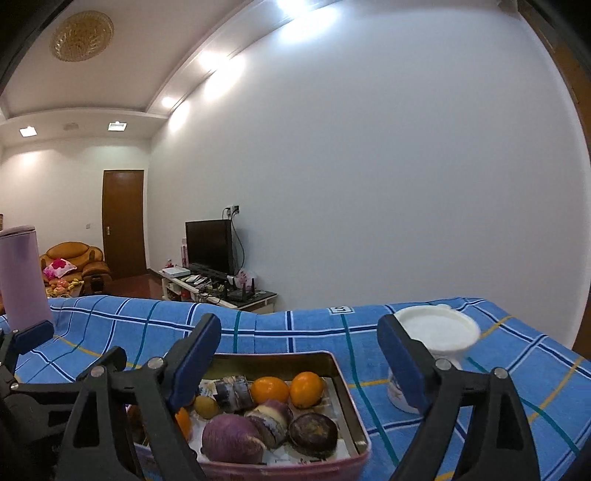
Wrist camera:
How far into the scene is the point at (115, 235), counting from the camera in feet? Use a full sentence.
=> The z-distance from the camera to the point at (115, 235) is 10.7 ft.
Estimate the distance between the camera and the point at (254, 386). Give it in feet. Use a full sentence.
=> The estimated depth of the point at (254, 386) from the camera is 0.7 ft.
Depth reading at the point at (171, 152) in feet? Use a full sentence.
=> The point at (171, 152) sits 9.0 ft from the camera.
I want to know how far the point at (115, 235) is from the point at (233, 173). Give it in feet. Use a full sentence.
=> From the point at (115, 235) to the point at (233, 173) it is 10.8 ft.
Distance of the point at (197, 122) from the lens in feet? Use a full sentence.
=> Relative to the camera, the point at (197, 122) sits at a depth of 7.3 ft.
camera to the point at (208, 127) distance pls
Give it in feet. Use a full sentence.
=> From where the picture was taken, the point at (208, 127) is about 6.7 ft away.
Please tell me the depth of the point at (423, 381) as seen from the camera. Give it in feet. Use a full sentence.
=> The distance from the camera to the point at (423, 381) comes out to 0.2 ft.
